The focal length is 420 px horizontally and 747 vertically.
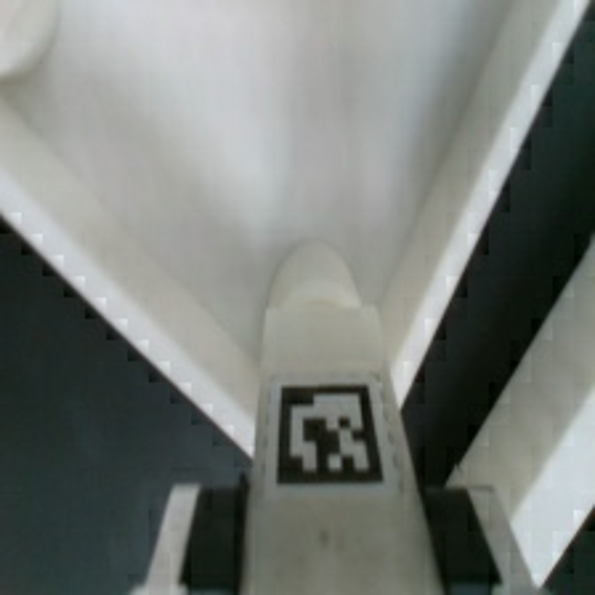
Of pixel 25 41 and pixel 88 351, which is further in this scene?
pixel 88 351

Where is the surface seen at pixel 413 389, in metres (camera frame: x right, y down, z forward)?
(0.043, 0.021, 0.164)

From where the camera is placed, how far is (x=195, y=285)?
0.150 m

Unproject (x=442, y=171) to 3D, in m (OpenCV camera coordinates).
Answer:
(0.049, -0.024, 0.147)

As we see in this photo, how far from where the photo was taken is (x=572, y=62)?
14.5cm

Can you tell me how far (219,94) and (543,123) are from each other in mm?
113

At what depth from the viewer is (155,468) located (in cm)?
16.4

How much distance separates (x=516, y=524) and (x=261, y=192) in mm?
109

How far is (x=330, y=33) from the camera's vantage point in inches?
5.42

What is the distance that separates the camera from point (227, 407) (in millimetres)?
138

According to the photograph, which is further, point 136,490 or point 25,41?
point 136,490

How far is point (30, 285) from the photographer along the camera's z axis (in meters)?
0.148

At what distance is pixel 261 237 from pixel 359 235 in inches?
1.38

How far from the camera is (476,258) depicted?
0.156 meters

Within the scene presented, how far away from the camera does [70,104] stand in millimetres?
137

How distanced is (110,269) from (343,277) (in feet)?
0.251

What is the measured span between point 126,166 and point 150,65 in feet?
0.068

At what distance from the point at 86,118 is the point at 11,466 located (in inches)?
3.25

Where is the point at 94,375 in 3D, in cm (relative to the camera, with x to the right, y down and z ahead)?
(-7.7, 1.7, 15.6)

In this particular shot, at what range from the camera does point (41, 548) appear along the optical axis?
167 mm
